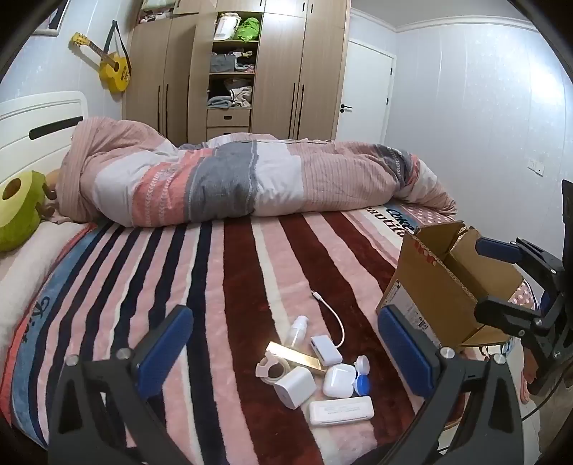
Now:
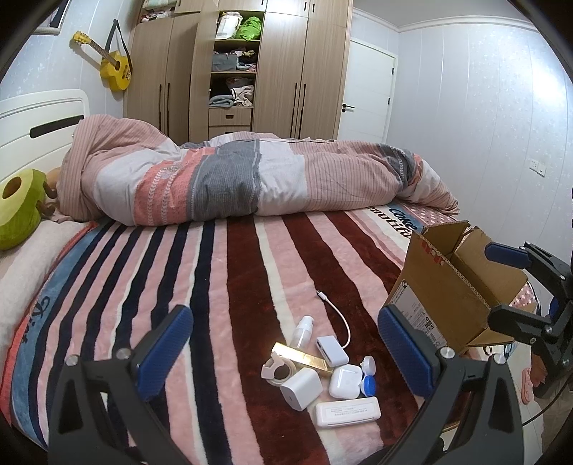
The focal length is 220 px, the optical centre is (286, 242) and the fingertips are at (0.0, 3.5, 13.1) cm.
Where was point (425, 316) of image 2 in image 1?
[419, 315]
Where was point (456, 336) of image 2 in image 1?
[450, 335]
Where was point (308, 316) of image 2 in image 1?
[303, 315]
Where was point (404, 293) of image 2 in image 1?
[398, 293]
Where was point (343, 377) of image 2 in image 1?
[337, 376]
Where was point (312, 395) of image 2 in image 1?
[305, 393]
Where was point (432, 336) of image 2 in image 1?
[425, 336]
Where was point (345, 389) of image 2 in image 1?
[338, 388]
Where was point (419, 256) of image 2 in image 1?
[412, 256]
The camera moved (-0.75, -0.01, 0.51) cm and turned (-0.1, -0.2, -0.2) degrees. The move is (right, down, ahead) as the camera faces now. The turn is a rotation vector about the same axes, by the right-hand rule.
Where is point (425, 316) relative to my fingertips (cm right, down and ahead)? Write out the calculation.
Same point in image 1: (419, 315)
Lens distortion: too large to triangulate
Depth by eye: about 23.8 cm
Right of the camera: about 18.7 cm
Down from the camera: about 9.8 cm
Offset = (right, down, depth) - fingertips = (18.7, 9.8, 23.8) - (0.0, 3.5, 13.1) = (18.7, 6.3, 10.7) cm
If I closed now, would that point be between the fingertips? no
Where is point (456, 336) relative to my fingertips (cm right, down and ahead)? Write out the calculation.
Same point in image 1: (450, 335)
Lens distortion: too large to triangulate
Depth by eye: about 18.2 cm
Right of the camera: about 19.9 cm
Down from the camera: about 11.0 cm
Offset = (right, down, depth) - fingertips = (19.9, 11.0, 18.2) - (0.0, 3.5, 13.1) = (19.9, 7.5, 5.1) cm
If I closed now, would that point be between the fingertips? no
